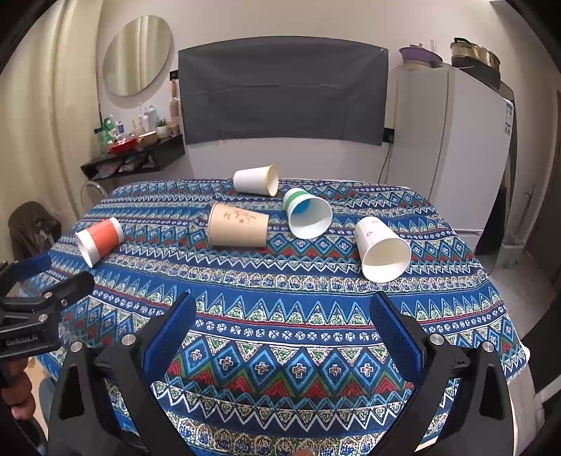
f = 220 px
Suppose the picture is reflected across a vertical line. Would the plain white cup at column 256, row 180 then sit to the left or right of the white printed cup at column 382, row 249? right
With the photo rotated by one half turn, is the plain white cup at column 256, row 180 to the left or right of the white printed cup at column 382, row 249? right
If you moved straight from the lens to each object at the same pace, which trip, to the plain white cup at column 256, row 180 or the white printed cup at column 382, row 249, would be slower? the plain white cup
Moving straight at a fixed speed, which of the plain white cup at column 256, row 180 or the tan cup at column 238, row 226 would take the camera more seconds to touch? the plain white cup
